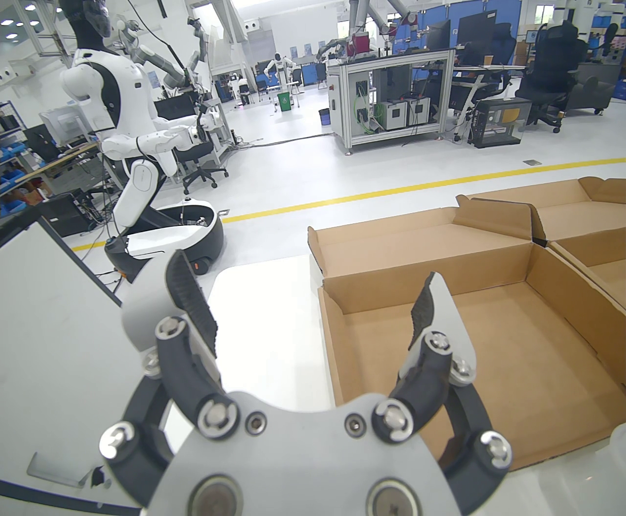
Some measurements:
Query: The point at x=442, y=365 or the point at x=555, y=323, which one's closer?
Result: The point at x=442, y=365 sits closer.
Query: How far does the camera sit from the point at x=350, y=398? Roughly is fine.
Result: Estimated at 22 cm.
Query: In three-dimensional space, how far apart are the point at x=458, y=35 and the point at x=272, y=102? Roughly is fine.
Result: The distance is about 467 cm.
